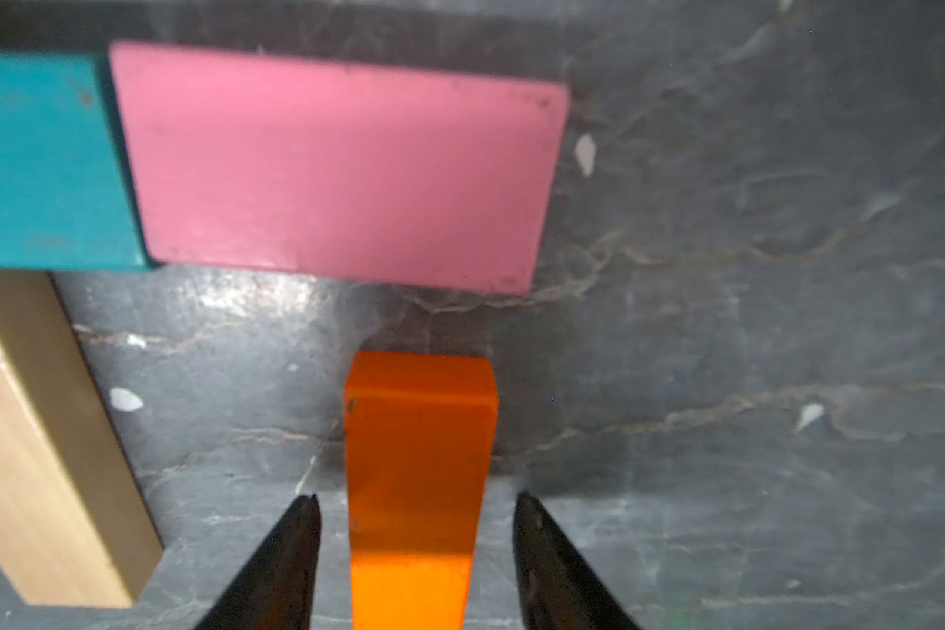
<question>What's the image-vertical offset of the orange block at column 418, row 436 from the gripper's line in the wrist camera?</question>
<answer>up by 2.9 centimeters</answer>
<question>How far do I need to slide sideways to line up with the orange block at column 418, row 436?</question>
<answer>left by 0.2 centimeters</answer>
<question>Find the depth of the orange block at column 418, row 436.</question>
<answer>approx. 7.7 centimeters</answer>
